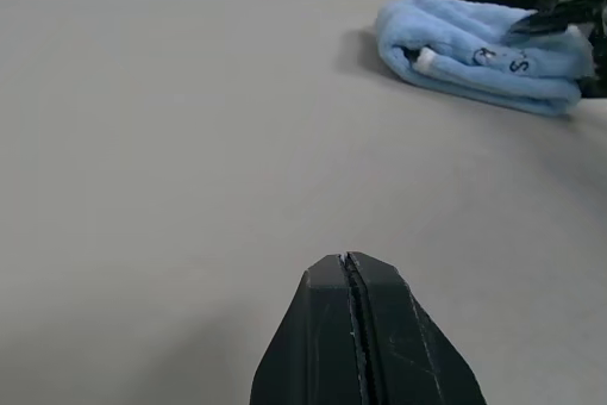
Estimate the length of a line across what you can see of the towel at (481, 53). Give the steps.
Real span ≈ 7.8 cm
Opposite edges: (471, 97), (493, 5)
Apparent span = √((493 − 471)² + (97 − 5)²) = 95 px
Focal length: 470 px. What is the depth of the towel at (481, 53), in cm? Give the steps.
Depth = focal length × real span / apparent span = 470 × 7.8 / 95 = 38.6 cm
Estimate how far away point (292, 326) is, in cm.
7.2
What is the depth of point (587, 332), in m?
0.195
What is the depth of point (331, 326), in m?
0.069
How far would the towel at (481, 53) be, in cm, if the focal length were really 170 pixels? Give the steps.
Depth = focal length × real span / apparent span = 170 × 7.8 / 95 = 14.0 cm
